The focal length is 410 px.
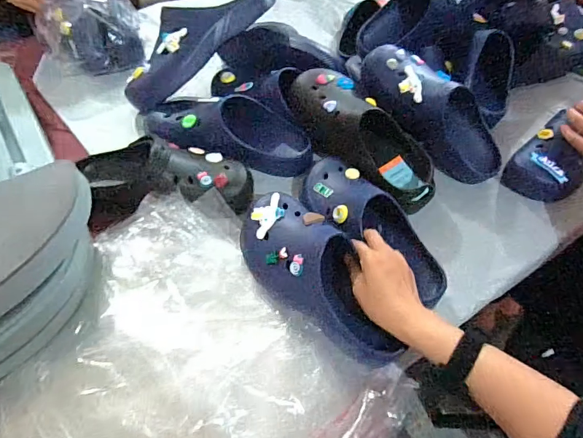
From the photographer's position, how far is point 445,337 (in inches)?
16.32

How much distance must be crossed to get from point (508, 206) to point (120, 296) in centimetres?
56.2

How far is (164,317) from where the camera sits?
0.51 metres

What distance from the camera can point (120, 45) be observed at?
76.3cm

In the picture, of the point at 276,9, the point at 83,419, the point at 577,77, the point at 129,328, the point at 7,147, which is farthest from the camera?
the point at 276,9

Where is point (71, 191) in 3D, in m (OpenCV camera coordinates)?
(-0.263, -0.036, 0.518)

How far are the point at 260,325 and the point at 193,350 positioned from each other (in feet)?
0.26

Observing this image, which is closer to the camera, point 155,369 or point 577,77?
point 155,369

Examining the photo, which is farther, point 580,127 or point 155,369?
point 580,127

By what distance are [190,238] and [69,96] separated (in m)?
0.43

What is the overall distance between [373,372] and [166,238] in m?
0.31

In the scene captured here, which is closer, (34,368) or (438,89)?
(34,368)

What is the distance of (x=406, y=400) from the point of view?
3.360 ft

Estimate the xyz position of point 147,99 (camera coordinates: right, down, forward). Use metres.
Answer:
(-0.237, -0.202, 0.693)

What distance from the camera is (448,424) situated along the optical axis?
3.206ft

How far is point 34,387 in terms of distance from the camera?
46.5cm

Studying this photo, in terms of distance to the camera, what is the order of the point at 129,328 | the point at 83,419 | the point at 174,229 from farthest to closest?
the point at 174,229, the point at 129,328, the point at 83,419

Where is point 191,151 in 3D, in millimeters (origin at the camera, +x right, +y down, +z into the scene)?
(-145, -103, 615)

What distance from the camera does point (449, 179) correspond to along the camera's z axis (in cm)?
60.9

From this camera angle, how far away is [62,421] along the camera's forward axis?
0.45m

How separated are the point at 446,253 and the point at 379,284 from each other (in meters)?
0.17

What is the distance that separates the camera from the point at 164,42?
651 mm

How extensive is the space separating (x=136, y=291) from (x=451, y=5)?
2.156ft
